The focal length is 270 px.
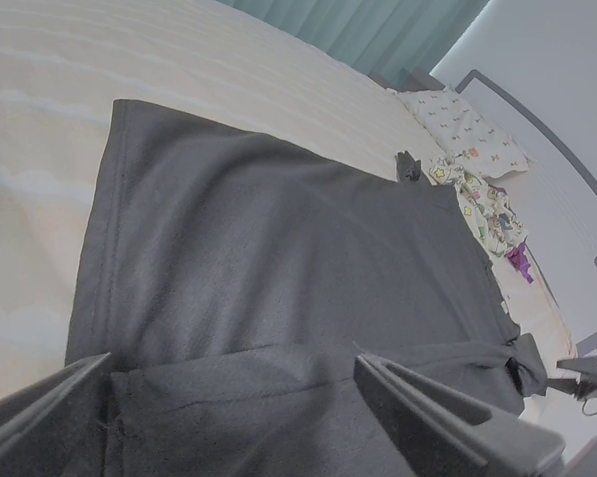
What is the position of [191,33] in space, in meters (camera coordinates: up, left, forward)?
(0.357, 0.166, 0.363)

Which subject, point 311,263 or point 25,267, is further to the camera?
point 311,263

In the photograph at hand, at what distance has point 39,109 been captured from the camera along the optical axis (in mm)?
116

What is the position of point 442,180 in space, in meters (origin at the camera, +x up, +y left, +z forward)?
(0.126, -0.331, 0.587)

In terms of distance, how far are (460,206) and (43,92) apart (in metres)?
0.69

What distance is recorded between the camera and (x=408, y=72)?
5.514 ft

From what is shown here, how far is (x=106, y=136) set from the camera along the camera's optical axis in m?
0.14

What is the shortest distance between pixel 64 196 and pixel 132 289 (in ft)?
0.22

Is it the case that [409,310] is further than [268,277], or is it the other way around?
[409,310]

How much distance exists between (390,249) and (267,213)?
0.14 m

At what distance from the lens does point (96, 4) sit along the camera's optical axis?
0.879 ft

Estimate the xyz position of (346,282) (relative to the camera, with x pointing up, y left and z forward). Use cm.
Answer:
(-3.0, -3.3, 18.7)

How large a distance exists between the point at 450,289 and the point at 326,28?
5.245ft

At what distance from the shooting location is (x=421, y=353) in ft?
0.62

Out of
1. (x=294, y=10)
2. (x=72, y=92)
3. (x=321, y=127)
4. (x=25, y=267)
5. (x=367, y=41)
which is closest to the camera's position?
(x=25, y=267)

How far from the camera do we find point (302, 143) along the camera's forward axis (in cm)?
29.7

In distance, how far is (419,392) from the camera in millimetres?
70

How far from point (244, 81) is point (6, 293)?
357mm

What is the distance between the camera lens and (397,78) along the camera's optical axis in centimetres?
171.2

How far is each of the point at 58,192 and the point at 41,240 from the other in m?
0.03

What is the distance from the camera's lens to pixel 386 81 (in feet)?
5.20

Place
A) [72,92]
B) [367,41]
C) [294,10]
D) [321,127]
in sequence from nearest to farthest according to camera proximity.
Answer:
[72,92] < [321,127] < [294,10] < [367,41]
